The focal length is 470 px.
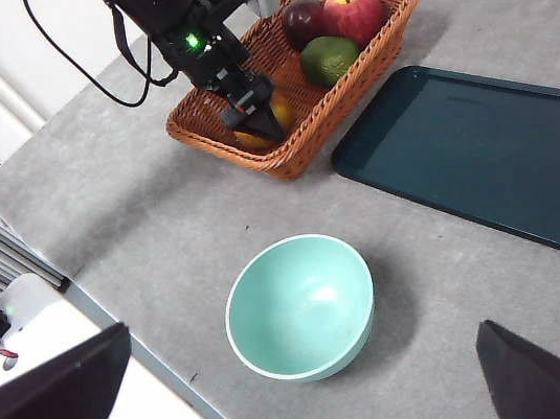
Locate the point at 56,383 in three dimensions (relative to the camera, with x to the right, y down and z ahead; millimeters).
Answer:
(-43, 34, 93)

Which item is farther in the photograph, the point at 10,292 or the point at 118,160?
the point at 118,160

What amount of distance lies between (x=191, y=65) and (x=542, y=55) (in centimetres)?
35.7

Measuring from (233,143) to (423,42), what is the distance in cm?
25.8

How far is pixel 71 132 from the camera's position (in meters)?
0.751

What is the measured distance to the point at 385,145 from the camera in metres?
0.488

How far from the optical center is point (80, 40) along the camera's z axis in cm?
141.5

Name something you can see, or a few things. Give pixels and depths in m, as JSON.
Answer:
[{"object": "basket", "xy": [295, 146], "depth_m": 0.455}, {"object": "golden oval fruit", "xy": [282, 110], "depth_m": 0.514}, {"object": "red fruit", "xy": [354, 12], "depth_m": 0.528}, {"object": "tray", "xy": [495, 153], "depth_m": 0.432}, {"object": "dark purple fruit", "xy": [301, 20], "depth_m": 0.569}, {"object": "bowl", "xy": [301, 306], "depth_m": 0.414}]

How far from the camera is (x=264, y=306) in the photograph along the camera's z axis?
0.406 metres

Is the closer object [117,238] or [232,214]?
[232,214]

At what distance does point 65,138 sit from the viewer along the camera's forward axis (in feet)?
2.450

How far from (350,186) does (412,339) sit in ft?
0.570

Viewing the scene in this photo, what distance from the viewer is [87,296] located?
1.746 ft

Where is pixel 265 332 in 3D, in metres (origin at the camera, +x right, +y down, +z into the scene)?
(-0.012, 0.104, 0.395)

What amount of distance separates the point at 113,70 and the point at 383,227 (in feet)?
1.943

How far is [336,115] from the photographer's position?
0.510 metres

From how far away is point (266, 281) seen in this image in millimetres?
409

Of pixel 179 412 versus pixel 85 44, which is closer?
pixel 179 412
